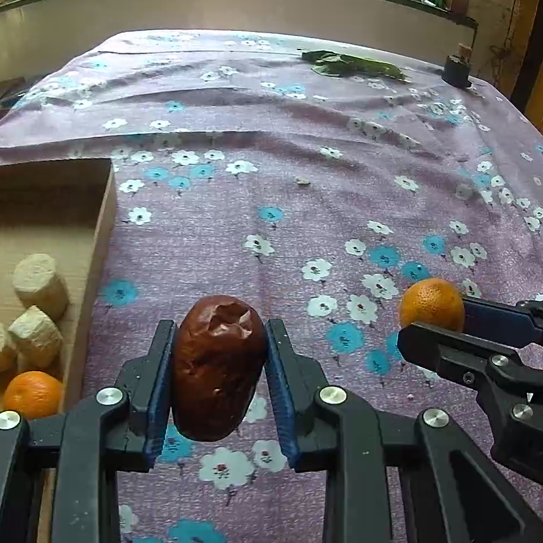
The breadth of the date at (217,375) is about 2.8 centimetres.
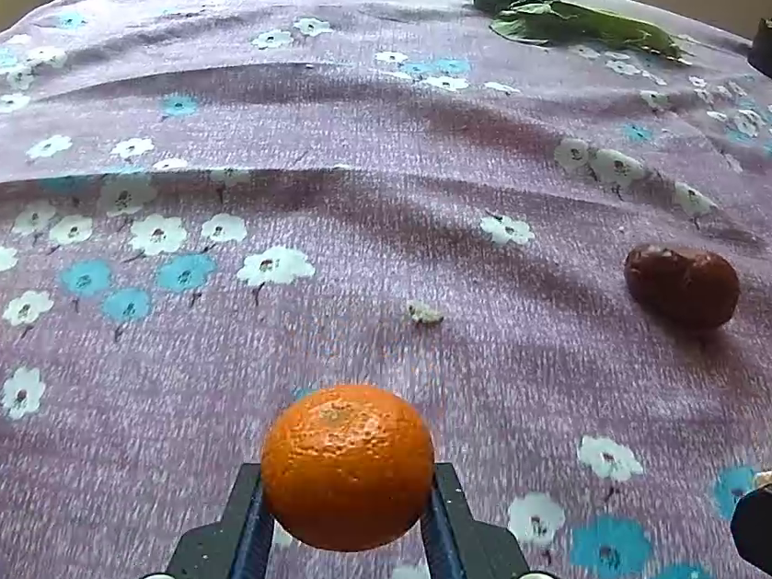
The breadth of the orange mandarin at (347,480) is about 3.4 centimetres.
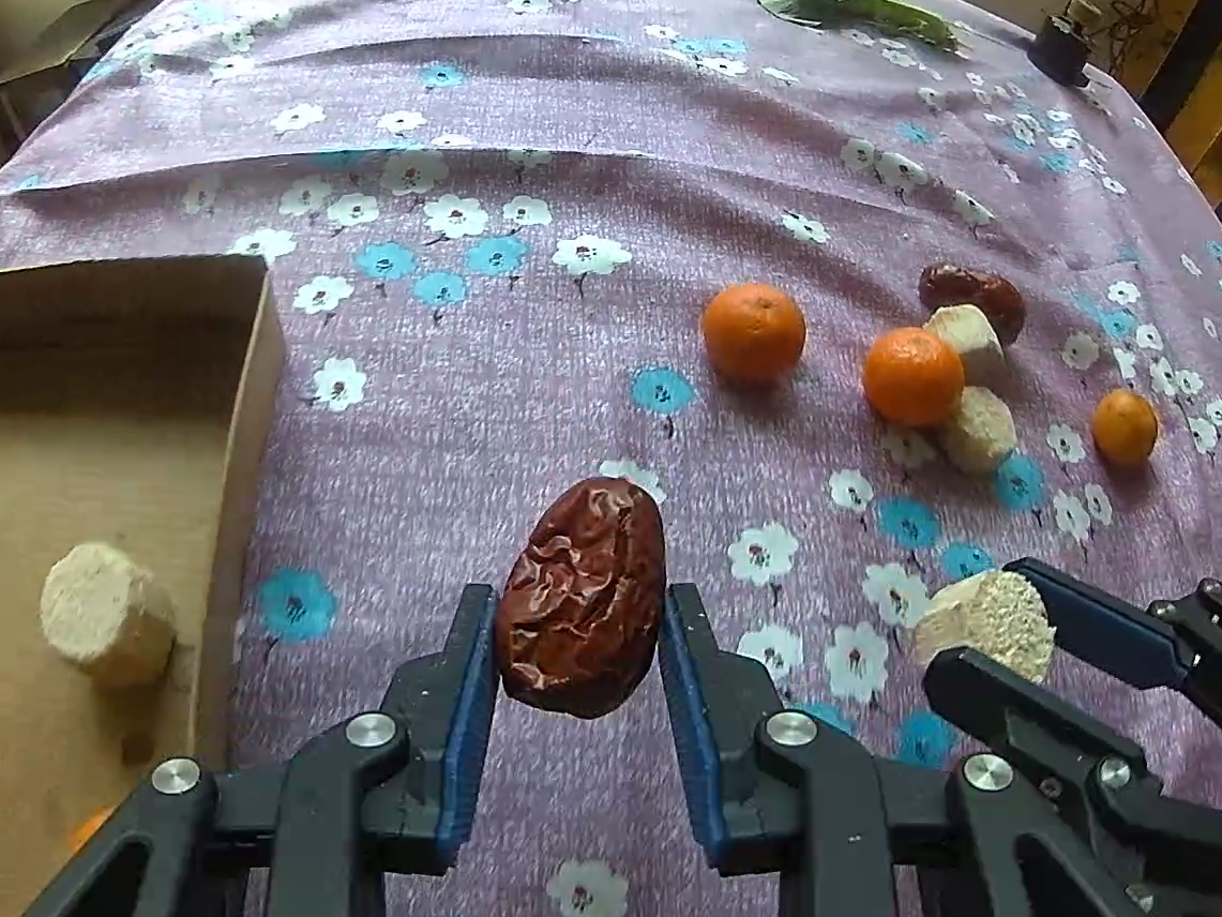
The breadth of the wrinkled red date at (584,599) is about 2.8 centimetres.
